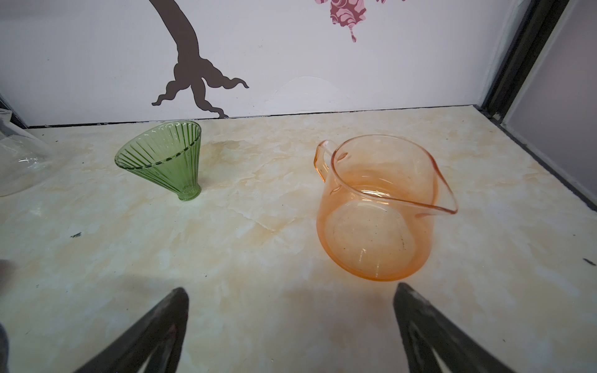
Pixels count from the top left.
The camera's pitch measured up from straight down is 47°.
